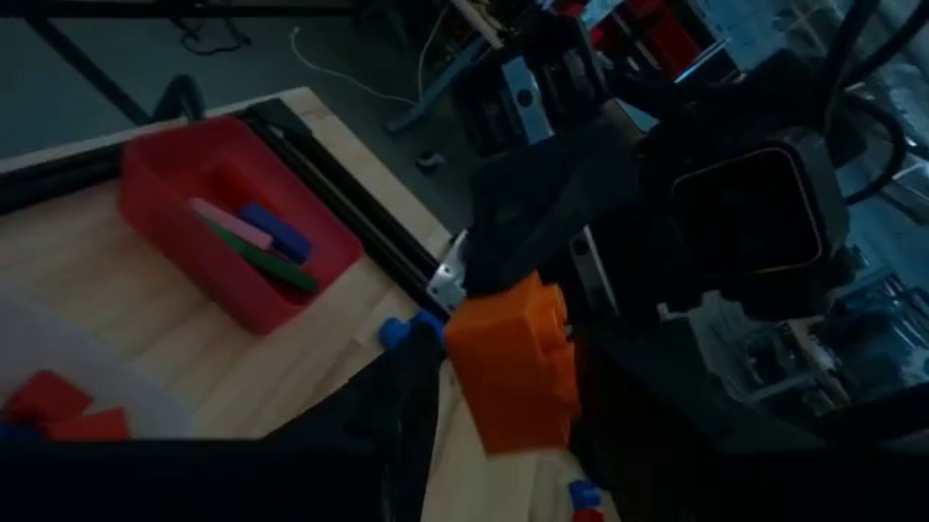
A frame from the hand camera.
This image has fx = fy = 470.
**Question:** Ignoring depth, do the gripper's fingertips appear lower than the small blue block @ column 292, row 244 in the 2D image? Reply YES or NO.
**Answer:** YES.

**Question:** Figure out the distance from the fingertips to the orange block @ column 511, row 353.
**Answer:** 0.011 meters.

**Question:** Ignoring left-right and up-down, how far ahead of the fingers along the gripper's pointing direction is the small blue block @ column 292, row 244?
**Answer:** 0.333 meters.

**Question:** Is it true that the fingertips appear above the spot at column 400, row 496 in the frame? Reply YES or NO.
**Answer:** YES.

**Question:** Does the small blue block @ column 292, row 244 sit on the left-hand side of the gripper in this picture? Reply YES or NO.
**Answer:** YES.

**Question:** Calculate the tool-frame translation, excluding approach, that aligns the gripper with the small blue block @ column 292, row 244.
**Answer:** Left: 0.180 meters and down: 0.080 meters.

